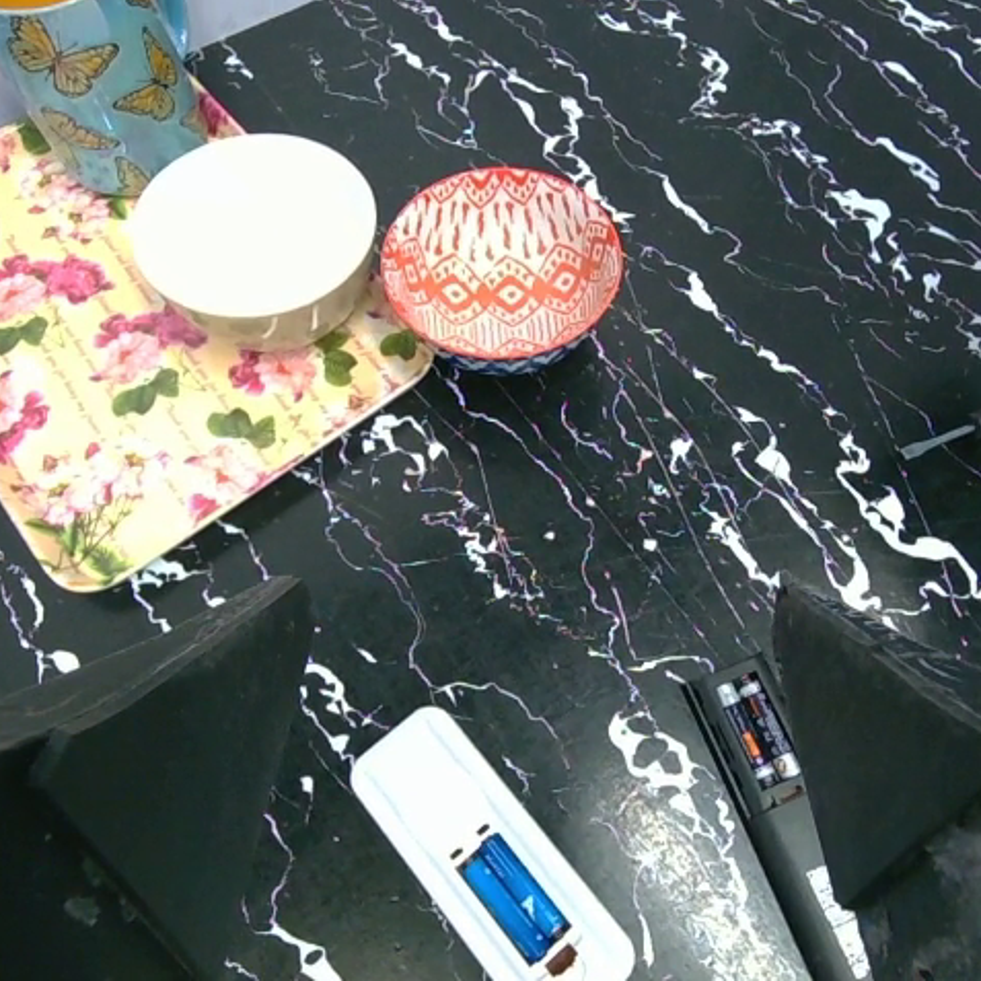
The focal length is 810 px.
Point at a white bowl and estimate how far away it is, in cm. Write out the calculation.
Position in the image: (253, 235)
Edges: (165, 167), (357, 301)
Size in pixels = √((357 - 165)² + (301 - 167)²) = 234 px
Physical size ≈ 11.7 cm
Depth = focal length × physical size / size in pixels = 810 × 11.7 / 234 = 40.5 cm
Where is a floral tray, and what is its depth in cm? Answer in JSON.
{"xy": [29, 447], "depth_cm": 39.9}
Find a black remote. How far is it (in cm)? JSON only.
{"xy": [774, 786], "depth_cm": 33.5}
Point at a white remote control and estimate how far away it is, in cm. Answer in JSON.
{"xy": [494, 866], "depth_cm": 31.2}
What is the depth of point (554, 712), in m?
0.357
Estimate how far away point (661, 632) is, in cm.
37.3
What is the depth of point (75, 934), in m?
0.077
